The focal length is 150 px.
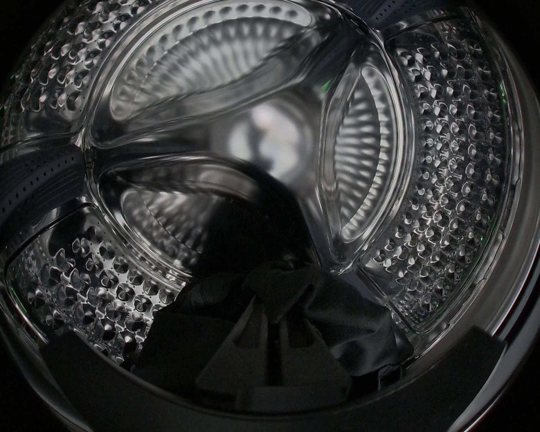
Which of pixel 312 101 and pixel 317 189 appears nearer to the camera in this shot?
pixel 312 101

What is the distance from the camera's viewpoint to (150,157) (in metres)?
0.123

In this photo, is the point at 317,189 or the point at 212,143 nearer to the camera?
the point at 212,143

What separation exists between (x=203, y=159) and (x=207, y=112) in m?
0.044

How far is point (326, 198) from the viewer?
17.2 centimetres

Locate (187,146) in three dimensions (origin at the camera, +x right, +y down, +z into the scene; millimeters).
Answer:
(-80, -67, 122)

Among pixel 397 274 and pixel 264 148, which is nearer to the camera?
pixel 264 148

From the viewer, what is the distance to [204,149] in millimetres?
125

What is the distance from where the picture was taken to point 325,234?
202mm

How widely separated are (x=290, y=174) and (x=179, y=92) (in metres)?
0.142

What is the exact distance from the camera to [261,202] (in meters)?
0.169

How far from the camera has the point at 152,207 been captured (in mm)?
155

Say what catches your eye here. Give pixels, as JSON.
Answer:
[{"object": "dark cloth", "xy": [337, 315]}, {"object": "shiny drum", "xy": [438, 168]}]

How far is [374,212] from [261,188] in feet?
0.687

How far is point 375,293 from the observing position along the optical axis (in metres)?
0.196

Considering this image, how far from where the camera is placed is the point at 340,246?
230 millimetres

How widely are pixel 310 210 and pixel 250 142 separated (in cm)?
10.1

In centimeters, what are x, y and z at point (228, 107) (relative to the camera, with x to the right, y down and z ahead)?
(-3.7, -9.4, 10.7)
